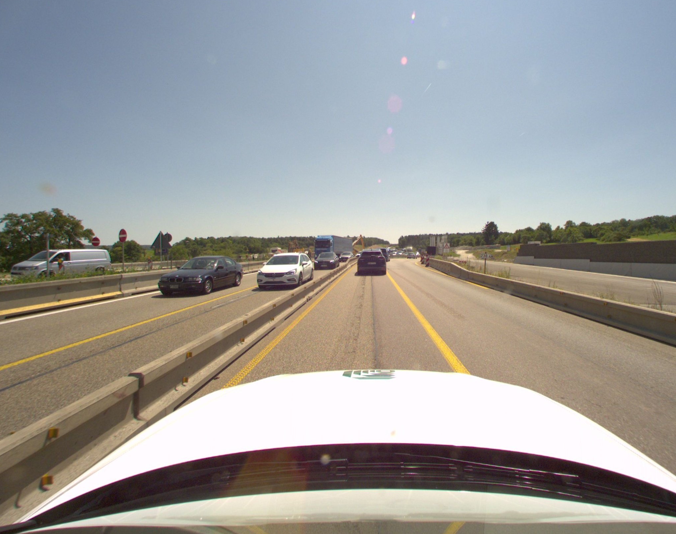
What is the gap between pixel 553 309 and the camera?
799 centimetres

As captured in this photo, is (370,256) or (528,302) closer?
(528,302)

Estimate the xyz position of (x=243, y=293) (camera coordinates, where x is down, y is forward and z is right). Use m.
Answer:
(0.95, 12.46, -3.46)

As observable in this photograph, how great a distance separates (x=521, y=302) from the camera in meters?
9.07

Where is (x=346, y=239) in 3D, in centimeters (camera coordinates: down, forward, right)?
(-504, 5798, 174)

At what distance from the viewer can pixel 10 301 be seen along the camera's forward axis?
879cm

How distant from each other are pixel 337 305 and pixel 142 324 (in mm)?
4507

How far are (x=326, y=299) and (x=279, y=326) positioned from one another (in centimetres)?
361

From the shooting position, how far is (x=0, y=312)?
337 inches

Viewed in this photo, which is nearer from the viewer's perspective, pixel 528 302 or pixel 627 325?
pixel 627 325

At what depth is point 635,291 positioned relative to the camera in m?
23.8

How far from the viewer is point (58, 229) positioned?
58707 millimetres

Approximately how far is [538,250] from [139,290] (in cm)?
7985

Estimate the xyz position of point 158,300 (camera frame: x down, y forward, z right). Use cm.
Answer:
(107, 1150, -597)

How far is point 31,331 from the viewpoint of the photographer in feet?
23.7

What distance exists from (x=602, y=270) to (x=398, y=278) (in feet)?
171

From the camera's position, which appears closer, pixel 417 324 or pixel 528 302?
pixel 417 324

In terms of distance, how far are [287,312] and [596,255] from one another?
63.8 metres

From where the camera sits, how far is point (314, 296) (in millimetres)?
10857

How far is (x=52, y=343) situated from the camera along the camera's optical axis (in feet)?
20.1

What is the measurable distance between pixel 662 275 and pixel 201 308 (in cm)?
5508

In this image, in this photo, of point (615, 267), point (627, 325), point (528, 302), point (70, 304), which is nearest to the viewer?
point (627, 325)

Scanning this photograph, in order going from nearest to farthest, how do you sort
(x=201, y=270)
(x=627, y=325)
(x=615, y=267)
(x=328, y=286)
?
(x=627, y=325) < (x=201, y=270) < (x=328, y=286) < (x=615, y=267)
